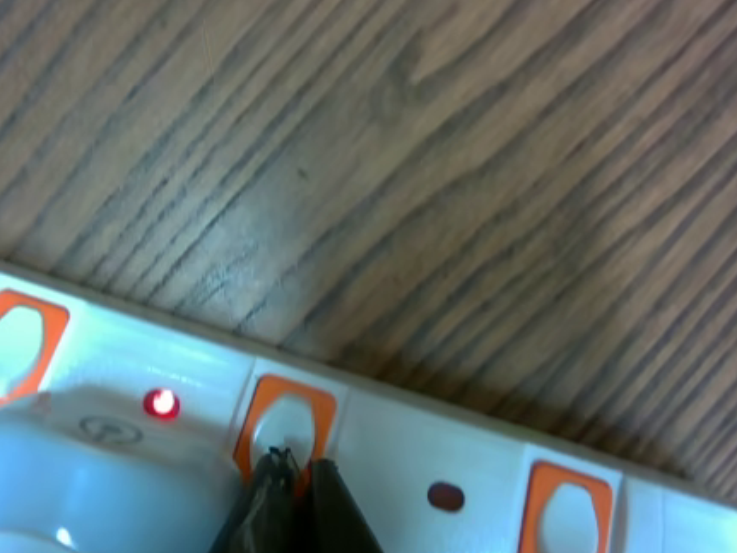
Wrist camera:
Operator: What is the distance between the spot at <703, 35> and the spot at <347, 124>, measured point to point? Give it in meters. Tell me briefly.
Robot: About 0.082 metres, straight-line.
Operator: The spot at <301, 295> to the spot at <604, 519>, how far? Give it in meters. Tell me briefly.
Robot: The distance is about 0.074 metres.
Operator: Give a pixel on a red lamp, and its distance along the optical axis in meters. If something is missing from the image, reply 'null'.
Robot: <163, 403>, 0.100 metres
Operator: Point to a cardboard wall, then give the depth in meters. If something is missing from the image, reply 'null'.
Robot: null
